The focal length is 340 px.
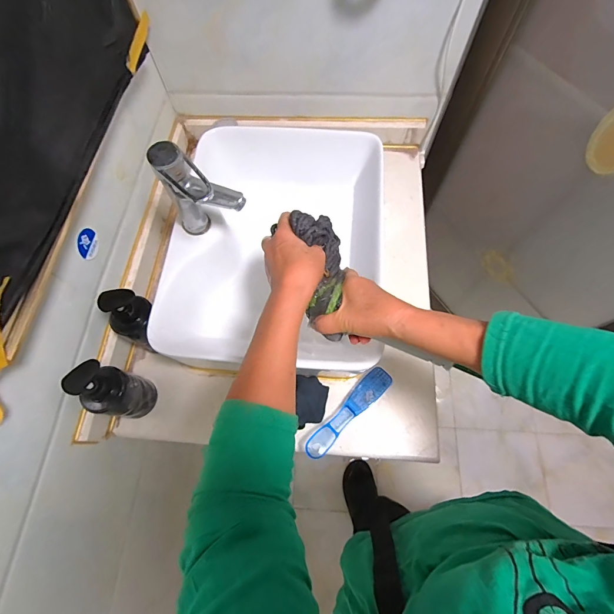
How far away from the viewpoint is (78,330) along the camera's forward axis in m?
0.535

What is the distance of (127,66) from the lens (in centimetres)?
53.5

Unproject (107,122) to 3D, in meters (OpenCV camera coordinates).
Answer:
(-0.297, -0.275, 0.507)

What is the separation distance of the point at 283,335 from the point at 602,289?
2.691 feet

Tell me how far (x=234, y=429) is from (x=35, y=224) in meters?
0.350

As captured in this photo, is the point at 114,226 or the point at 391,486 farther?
the point at 391,486

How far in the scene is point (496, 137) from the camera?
80.4cm

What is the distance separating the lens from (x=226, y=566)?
220mm

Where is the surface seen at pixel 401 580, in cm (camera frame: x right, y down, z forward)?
(9.5, 27.6, 34.2)

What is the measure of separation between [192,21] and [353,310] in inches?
24.83

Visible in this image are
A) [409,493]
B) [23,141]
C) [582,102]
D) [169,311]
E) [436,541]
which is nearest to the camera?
[436,541]

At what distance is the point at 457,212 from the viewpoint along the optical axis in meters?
1.013

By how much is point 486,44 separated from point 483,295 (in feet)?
2.147

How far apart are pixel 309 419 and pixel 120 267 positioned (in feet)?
1.426

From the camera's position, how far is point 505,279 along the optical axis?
0.991 metres

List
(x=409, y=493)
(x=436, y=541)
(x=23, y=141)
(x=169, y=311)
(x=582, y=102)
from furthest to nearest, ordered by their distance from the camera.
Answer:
(x=409, y=493) > (x=582, y=102) > (x=169, y=311) > (x=23, y=141) > (x=436, y=541)

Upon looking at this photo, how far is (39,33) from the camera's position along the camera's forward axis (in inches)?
15.44

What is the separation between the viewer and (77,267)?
0.526 m

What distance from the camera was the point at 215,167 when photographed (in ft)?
2.265

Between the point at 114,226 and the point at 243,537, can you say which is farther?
the point at 114,226

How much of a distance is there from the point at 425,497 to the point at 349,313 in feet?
3.543

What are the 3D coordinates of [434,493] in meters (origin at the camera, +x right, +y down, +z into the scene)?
(0.440, 0.643, 1.174)
